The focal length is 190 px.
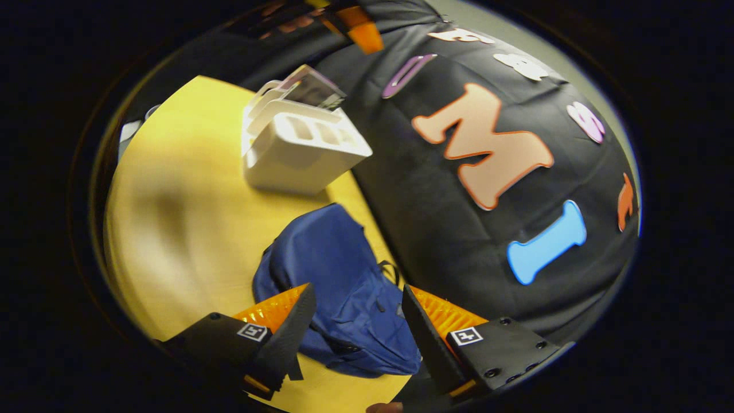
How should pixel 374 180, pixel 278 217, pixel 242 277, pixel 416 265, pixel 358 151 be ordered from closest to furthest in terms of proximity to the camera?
pixel 242 277
pixel 278 217
pixel 358 151
pixel 416 265
pixel 374 180

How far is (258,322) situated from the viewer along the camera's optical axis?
0.234 feet

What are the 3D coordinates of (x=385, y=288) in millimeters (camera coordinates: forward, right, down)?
(379, 41, 196)

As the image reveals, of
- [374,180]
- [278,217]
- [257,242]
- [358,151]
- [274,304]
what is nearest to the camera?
[274,304]

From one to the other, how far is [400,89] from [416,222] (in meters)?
0.520

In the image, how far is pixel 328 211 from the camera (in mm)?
327

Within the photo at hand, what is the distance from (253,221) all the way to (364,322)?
274 mm

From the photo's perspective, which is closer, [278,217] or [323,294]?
[323,294]

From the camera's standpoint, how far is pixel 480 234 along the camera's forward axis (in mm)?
392

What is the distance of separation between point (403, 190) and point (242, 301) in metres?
0.487

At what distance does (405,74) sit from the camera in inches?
18.73

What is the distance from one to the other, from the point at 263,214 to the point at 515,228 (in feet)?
1.811

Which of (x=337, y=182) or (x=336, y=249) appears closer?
(x=336, y=249)

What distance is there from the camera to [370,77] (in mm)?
545

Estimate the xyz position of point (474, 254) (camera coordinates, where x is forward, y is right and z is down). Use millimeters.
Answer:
(400, 275, 126)

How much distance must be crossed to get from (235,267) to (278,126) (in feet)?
0.832

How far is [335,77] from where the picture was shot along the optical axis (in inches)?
24.44

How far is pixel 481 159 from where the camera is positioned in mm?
379

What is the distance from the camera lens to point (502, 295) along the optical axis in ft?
1.110

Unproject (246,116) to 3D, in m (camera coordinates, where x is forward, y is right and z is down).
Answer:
(0.376, -0.345, -0.309)

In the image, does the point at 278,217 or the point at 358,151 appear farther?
the point at 358,151

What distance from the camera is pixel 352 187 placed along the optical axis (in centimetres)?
63.6

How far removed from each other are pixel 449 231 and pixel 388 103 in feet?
1.681
